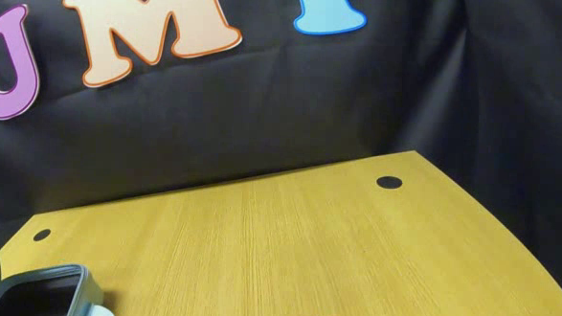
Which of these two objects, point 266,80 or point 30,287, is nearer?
point 30,287

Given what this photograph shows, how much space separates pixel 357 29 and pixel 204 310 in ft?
2.350

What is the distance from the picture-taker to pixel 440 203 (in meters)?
0.549

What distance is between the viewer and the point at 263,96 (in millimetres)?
678

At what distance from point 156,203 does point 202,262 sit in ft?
0.931

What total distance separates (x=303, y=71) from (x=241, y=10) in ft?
0.688

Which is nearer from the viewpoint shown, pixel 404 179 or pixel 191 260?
pixel 191 260

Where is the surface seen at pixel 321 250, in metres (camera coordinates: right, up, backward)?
(0.069, -0.167, -0.475)

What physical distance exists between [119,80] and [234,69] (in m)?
0.259

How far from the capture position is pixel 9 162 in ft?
1.959

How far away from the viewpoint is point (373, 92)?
0.716 meters

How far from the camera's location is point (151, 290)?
0.413 metres

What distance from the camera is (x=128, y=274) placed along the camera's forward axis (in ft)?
1.479

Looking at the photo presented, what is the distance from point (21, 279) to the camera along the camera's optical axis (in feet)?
1.085

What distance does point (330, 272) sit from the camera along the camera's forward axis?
16.67 inches

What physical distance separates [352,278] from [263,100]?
461mm

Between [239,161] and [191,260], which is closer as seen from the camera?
[191,260]

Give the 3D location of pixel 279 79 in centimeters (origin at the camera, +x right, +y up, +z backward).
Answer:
(0.0, 20.1, -67.0)

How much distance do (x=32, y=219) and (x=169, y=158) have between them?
51.9 cm

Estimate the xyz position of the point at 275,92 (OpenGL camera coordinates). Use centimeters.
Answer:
(-0.9, 16.8, -68.0)

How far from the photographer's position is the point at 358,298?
367 millimetres
